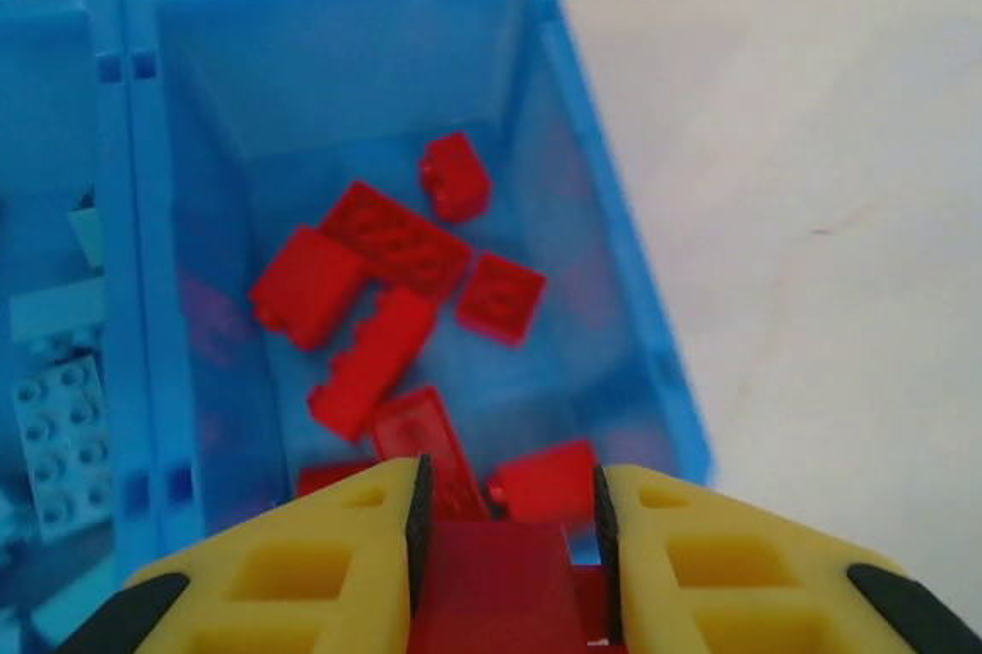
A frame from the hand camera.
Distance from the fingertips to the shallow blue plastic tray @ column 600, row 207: 0.141m.
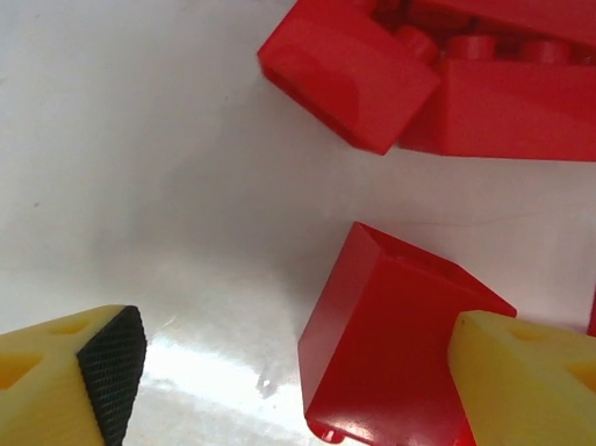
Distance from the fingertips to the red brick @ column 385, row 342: 0.016m.
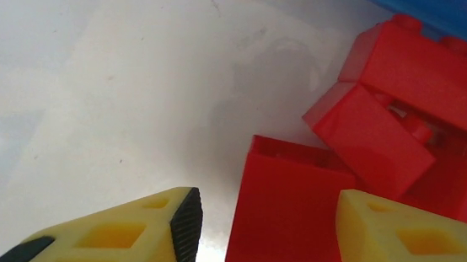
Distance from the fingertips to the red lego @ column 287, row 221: 0.007m.
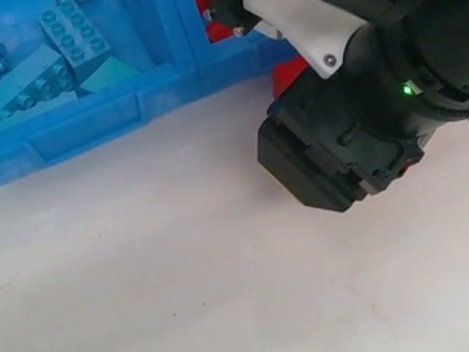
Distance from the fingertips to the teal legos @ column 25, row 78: 0.335m.
